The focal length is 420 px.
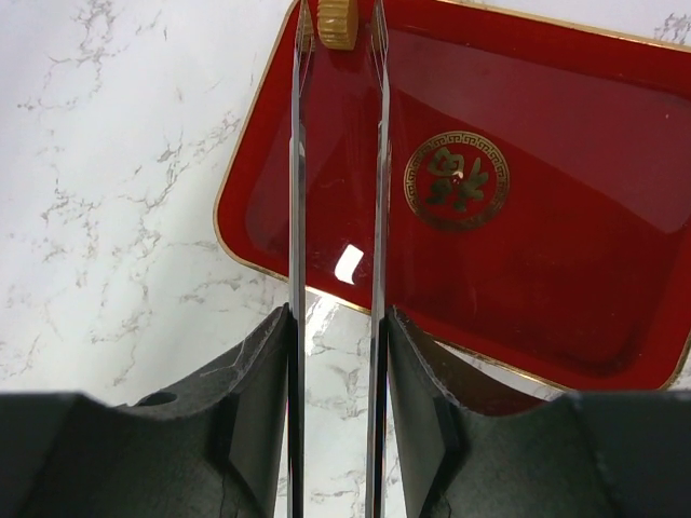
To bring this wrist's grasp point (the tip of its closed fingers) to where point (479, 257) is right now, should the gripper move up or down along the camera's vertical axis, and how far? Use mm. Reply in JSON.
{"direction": "up", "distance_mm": 22}

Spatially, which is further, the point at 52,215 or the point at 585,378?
the point at 52,215

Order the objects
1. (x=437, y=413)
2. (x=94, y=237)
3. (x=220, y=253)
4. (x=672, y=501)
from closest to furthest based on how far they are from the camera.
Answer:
(x=672, y=501)
(x=437, y=413)
(x=220, y=253)
(x=94, y=237)

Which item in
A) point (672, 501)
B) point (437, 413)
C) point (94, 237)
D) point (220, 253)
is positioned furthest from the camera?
point (94, 237)

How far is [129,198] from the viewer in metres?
0.27

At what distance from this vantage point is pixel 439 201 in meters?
0.23

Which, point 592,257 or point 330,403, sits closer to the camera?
point 592,257

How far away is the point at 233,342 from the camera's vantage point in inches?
9.82

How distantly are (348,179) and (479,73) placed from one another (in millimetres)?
92

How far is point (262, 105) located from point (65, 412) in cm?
22.9

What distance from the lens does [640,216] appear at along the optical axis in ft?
0.68

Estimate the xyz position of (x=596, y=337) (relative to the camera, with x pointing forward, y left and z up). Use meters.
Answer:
(0.206, -0.125, -0.038)

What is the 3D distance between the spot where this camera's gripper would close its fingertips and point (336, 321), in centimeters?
8.9

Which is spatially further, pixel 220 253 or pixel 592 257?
pixel 220 253

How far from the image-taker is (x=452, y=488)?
0.215 ft

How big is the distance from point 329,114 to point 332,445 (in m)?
0.19

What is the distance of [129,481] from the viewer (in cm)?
4.2

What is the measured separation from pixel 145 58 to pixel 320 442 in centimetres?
26.8

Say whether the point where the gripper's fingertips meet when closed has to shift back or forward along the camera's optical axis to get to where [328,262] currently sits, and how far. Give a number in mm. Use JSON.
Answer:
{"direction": "forward", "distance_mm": 89}

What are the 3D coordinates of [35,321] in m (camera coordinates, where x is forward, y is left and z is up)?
(0.282, 0.208, -0.041)

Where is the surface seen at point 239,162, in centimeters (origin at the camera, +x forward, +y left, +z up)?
(23.7, 5.9, 5.5)

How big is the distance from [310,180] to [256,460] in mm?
180

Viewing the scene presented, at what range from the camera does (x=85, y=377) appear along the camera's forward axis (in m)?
0.27

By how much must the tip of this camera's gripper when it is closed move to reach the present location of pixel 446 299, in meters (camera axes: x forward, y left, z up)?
(0.074, -0.056, 0.000)

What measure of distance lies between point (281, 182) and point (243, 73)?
0.08 metres

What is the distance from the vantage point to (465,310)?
0.724 feet

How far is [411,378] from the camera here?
9.7 cm
